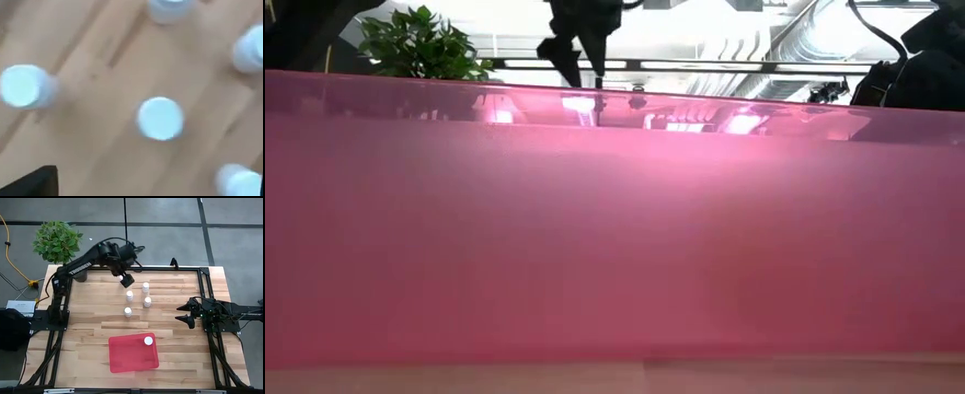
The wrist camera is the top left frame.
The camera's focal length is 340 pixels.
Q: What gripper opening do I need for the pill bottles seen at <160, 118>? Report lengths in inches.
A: 1.5
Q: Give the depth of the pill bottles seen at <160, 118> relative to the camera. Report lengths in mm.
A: 289
